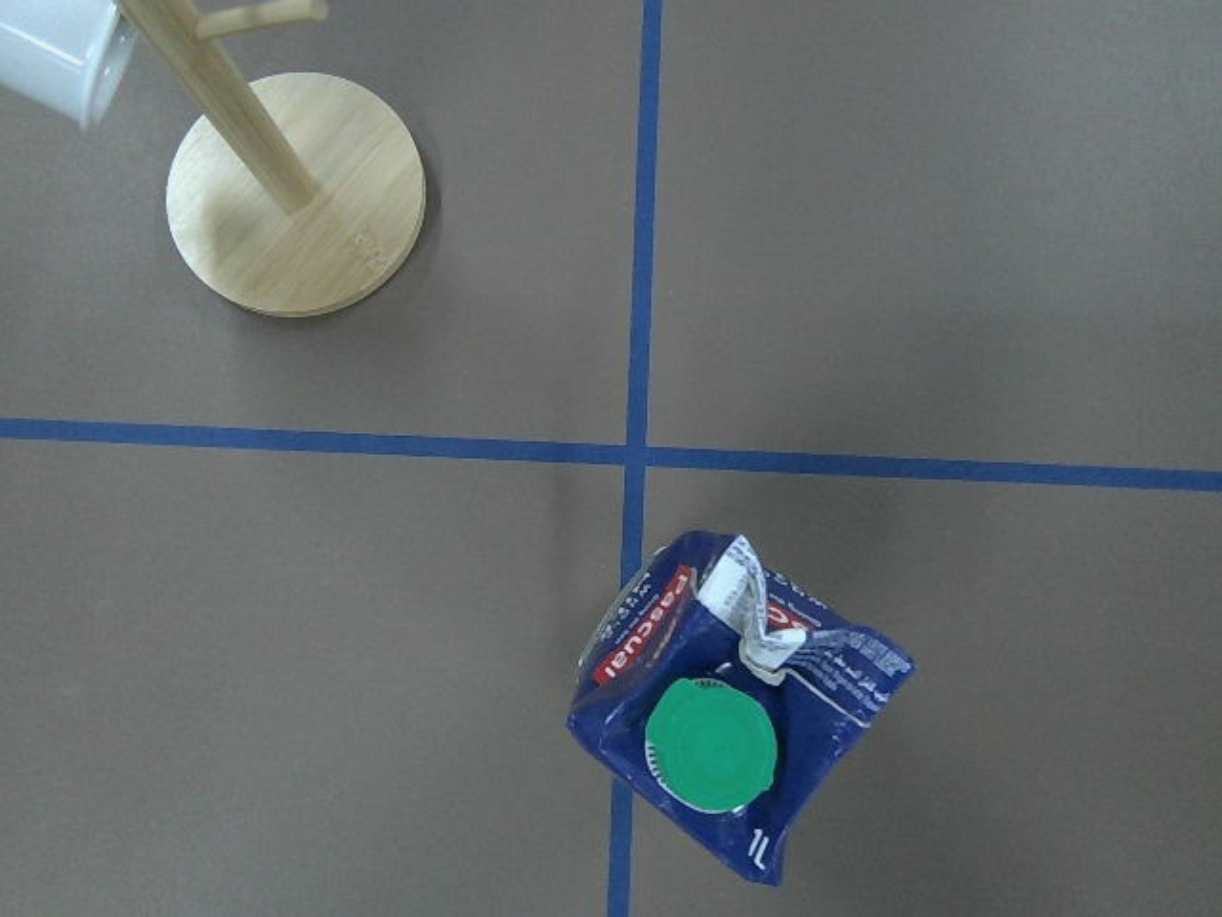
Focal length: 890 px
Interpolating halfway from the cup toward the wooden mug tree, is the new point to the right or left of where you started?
Right

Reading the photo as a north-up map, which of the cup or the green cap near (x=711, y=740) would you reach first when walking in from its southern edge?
The green cap

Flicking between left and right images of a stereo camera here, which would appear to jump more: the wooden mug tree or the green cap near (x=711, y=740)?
The green cap

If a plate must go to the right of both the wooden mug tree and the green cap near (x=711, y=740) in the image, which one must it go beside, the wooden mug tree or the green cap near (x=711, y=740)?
The green cap

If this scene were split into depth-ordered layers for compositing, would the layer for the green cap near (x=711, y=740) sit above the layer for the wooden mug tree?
Yes

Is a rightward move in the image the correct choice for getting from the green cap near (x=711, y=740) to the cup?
No

